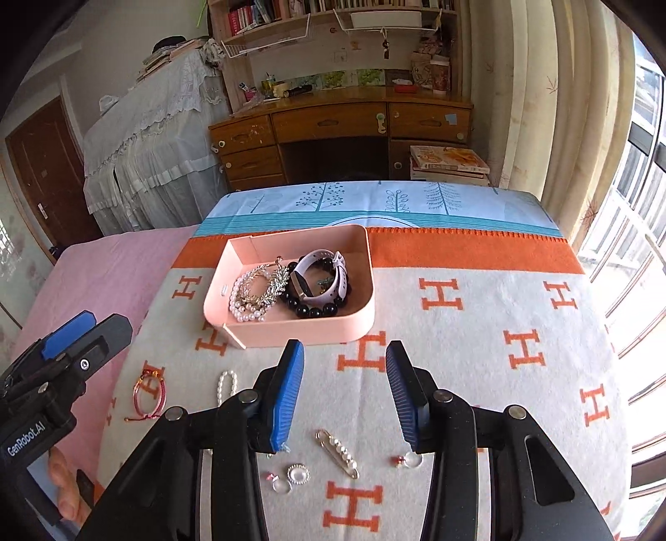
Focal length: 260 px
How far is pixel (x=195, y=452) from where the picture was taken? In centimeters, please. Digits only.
5.6

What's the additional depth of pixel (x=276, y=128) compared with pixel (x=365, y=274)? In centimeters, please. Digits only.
65.9

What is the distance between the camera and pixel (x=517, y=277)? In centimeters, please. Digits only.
27.2

